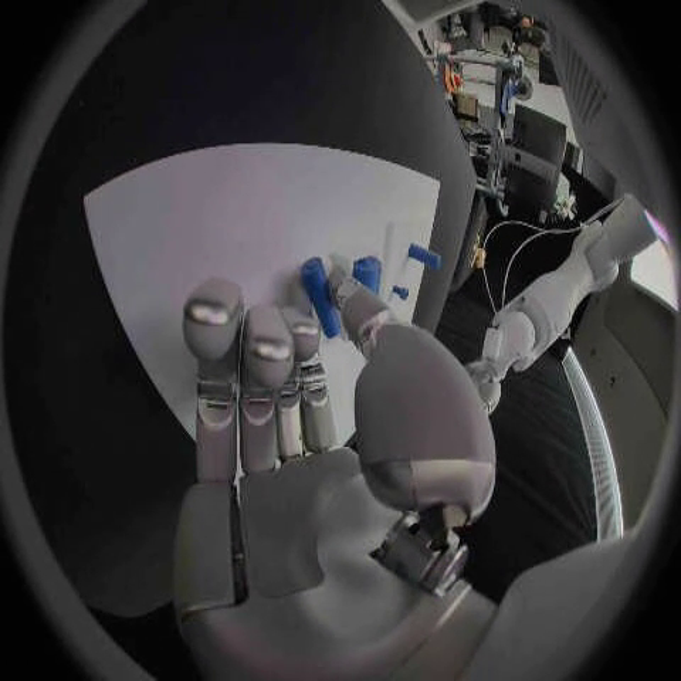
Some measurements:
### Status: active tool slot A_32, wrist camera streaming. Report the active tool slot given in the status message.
The active tool slot is A_32.

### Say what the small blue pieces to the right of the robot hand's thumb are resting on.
They are resting on a white, flat surface.

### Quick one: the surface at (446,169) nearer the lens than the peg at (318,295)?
No.

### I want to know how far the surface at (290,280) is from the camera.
13.4 cm.

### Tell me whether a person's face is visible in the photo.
No, none is visible.

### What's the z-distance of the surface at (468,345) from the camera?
154.2 cm.

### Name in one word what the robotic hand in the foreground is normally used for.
Grasping

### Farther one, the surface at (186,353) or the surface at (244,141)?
The surface at (186,353).

